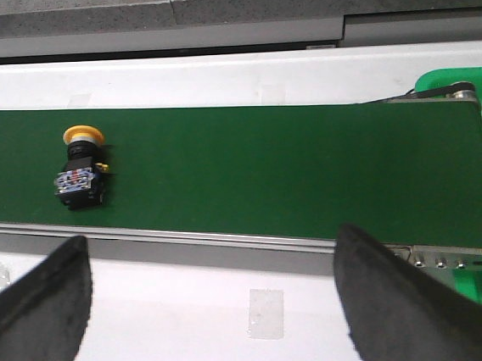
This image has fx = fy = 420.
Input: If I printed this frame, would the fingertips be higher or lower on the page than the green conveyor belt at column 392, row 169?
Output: In the frame, the fingertips appear lower than the green conveyor belt at column 392, row 169.
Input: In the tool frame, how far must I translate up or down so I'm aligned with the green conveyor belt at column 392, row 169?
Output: You'd move 2.8 in down.
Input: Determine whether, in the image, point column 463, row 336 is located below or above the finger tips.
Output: Point column 463, row 336 appears below the finger tips in the image.
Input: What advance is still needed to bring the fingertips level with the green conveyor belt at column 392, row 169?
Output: The green conveyor belt at column 392, row 169 is 9.0 in ahead.
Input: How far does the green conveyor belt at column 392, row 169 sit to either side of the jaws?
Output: Should be 5.9 in to the right.
